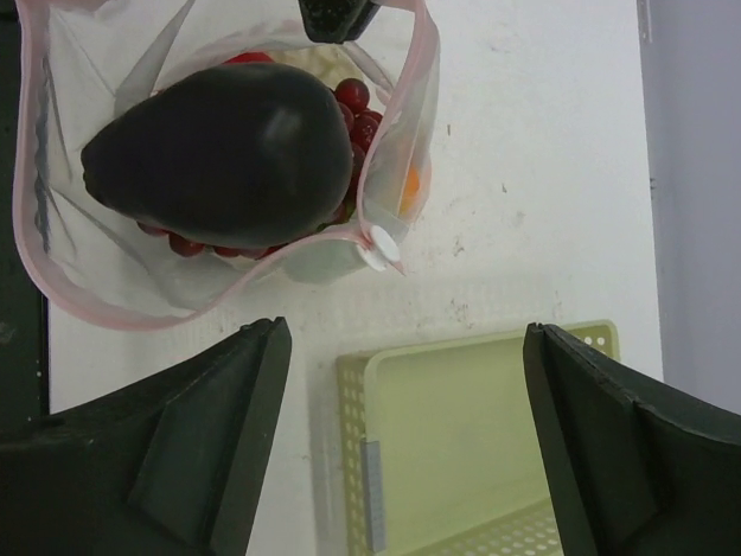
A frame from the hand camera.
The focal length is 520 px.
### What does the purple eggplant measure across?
6.7 cm

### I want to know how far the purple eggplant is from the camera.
18.5 cm

